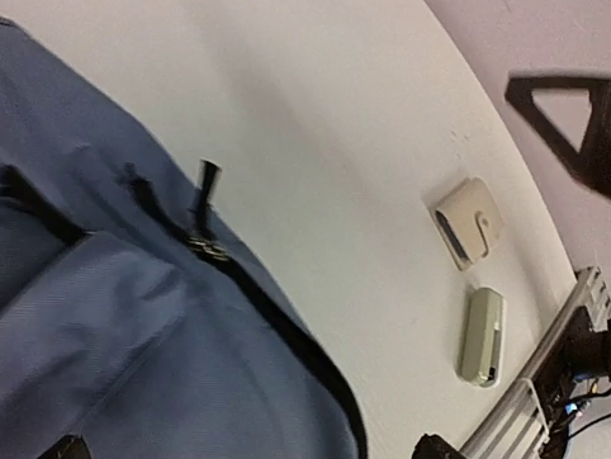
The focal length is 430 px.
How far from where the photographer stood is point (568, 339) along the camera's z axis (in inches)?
20.19

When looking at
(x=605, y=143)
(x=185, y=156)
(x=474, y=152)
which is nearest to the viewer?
(x=605, y=143)

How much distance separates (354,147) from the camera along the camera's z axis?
432mm

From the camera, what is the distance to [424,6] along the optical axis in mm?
626

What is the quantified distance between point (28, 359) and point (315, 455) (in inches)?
6.11

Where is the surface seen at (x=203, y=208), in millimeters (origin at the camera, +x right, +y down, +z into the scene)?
(-55, -11, 230)

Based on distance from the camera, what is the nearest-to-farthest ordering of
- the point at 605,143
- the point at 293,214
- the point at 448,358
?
the point at 605,143, the point at 293,214, the point at 448,358

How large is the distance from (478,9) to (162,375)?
0.69m

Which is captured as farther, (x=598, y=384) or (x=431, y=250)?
(x=598, y=384)

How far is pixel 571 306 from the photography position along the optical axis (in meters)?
0.56

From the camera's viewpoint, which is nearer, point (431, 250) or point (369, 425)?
point (369, 425)

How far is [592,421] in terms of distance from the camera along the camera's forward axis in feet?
1.75

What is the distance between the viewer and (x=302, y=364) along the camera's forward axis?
22.9cm

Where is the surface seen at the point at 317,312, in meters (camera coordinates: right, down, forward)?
(0.010, 0.068, 0.352)

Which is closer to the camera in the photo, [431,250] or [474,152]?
[431,250]

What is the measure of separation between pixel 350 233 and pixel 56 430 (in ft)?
0.98

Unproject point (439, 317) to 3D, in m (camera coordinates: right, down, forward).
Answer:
(0.138, 0.088, 0.422)

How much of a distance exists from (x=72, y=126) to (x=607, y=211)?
0.71 meters

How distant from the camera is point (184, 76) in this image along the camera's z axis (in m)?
0.36

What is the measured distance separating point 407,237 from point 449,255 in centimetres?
6.4

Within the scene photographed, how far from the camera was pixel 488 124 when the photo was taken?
23.42 inches

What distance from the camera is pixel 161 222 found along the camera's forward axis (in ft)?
0.70

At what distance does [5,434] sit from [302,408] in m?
0.15
